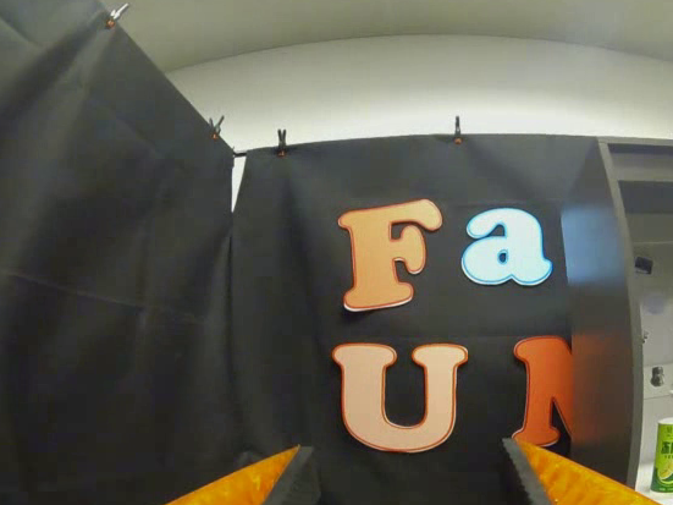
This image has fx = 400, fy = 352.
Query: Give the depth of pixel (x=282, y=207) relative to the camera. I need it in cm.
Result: 119.4cm
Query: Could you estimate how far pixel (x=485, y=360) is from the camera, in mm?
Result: 860mm
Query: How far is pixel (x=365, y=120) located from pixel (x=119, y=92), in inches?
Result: 52.6in
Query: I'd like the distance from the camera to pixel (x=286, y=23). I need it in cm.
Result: 197.6cm
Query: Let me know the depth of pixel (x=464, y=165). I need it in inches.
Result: 43.6in
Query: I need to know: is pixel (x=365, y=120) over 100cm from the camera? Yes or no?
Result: yes
